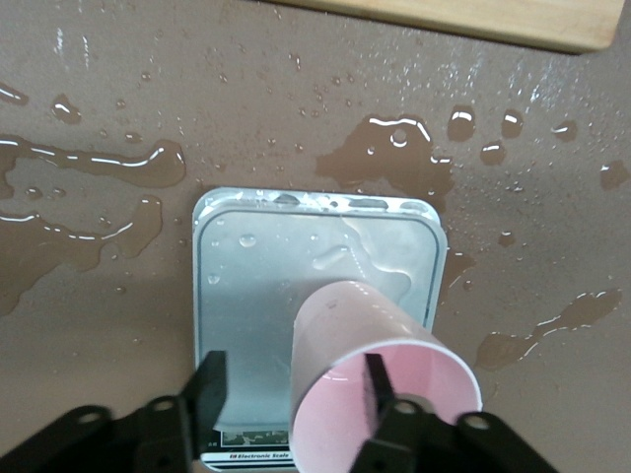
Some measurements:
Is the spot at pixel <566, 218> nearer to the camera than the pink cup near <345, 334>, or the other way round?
pink cup near <345, 334>
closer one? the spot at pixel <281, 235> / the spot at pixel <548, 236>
spot at pixel <281, 235>
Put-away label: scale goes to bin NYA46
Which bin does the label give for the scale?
The label gives bin NYA46.
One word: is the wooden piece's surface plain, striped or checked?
Plain
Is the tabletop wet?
Yes, it's wet.
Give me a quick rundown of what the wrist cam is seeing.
A pink cup is tipped over on an electronic scale, with black gripper fingers at the bottom of the view. Liquid is puddled and splashed across the brown surface around it. The edge of a light wooden piece shows at the top.
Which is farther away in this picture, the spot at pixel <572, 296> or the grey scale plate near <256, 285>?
spot at pixel <572, 296>
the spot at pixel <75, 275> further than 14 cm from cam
yes
